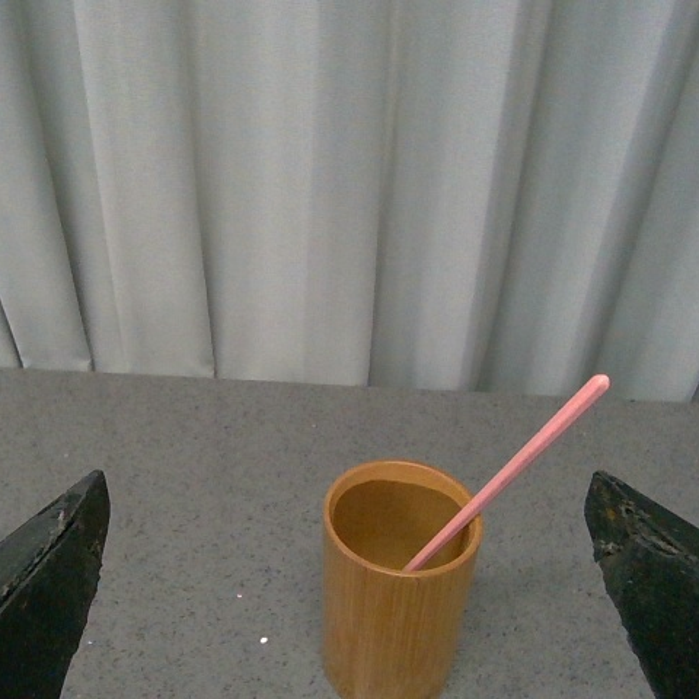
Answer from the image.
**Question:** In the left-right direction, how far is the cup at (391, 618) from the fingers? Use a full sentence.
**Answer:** Lining my fingers up with the cup at (391, 618) takes a sideways move of 1.7 inches right.

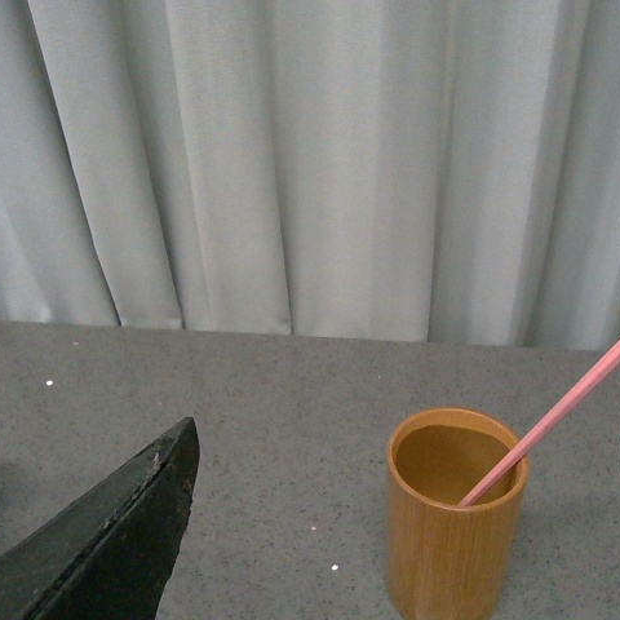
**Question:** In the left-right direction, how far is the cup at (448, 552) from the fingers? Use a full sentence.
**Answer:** Lining my fingers up with the cup at (448, 552) takes a sideways move of 1.7 inches right.

